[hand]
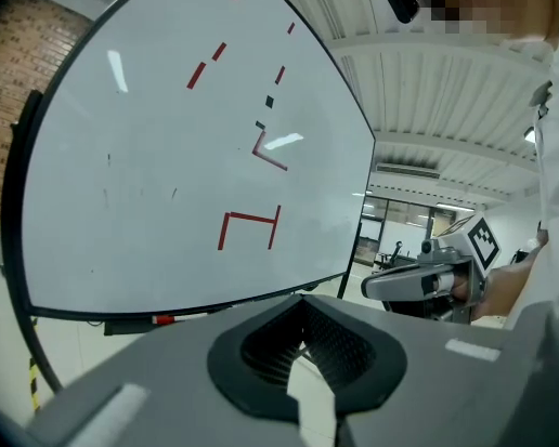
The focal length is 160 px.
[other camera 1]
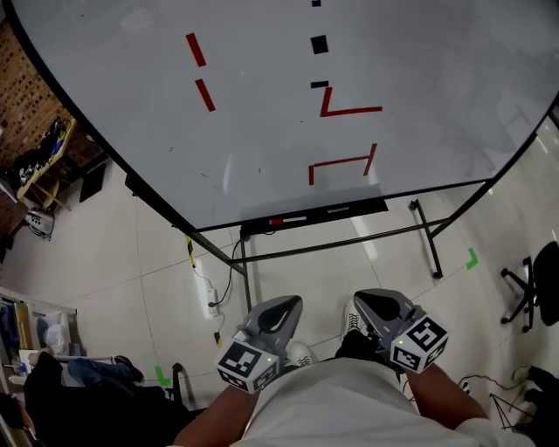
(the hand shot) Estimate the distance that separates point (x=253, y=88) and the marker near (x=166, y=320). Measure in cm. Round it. 51
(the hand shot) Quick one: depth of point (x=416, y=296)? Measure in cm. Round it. 13
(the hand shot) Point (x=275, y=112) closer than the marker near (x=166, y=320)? no
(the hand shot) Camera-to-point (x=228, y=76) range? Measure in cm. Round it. 26
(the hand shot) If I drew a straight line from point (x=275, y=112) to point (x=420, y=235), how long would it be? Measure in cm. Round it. 476
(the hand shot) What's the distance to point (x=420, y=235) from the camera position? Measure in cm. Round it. 334
